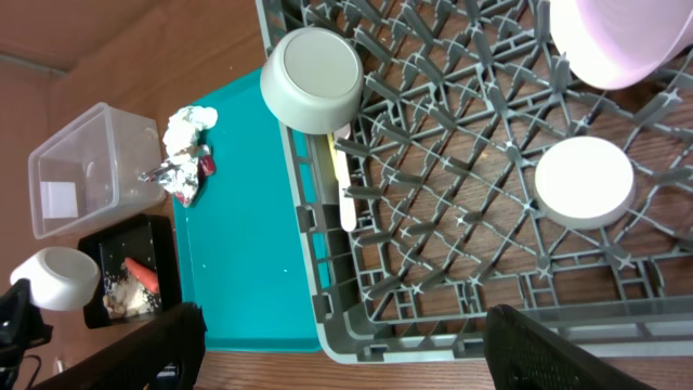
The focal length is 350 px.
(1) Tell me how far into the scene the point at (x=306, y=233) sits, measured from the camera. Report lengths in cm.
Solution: 37.5
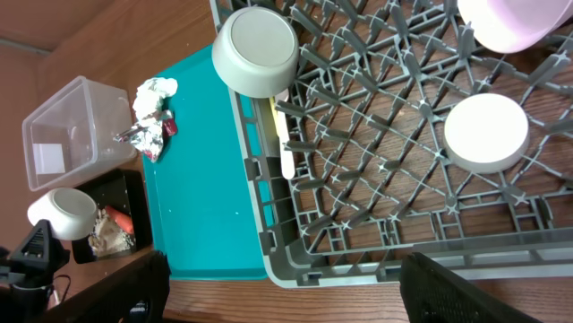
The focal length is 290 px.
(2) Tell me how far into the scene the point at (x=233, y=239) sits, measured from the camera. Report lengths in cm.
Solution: 51.0
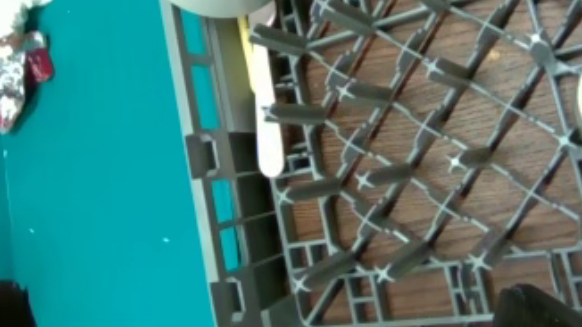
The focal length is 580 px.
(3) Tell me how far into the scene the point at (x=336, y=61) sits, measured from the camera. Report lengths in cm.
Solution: 41.6
